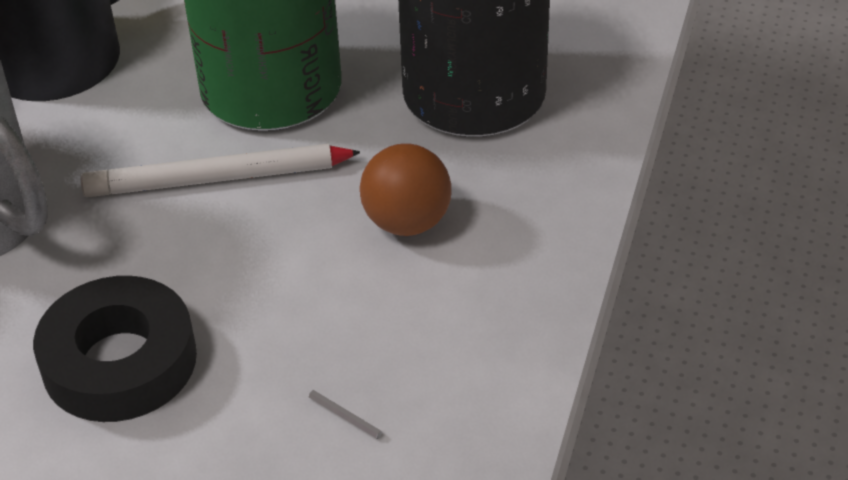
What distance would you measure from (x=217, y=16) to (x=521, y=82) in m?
0.15

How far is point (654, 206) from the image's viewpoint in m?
1.62

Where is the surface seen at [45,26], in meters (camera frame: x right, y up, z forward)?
(-0.189, 0.107, 0.746)

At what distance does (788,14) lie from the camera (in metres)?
1.86

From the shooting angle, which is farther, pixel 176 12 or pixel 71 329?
pixel 176 12

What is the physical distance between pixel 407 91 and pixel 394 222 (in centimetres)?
9.9

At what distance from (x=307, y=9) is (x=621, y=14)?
0.643 ft

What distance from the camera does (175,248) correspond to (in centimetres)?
70.0

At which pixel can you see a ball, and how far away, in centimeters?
(405, 189), 67.2 centimeters

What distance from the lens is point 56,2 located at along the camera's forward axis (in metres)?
0.74

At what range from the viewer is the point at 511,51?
2.333 ft

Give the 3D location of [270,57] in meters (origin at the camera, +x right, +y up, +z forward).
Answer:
(-0.074, 0.088, 0.719)

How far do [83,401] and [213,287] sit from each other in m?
0.09

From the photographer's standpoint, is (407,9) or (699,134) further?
(699,134)

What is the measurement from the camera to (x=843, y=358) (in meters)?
1.47

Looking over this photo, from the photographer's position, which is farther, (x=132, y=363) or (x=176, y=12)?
(x=176, y=12)

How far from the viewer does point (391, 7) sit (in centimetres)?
82.8

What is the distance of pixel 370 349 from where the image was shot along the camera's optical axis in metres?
0.65
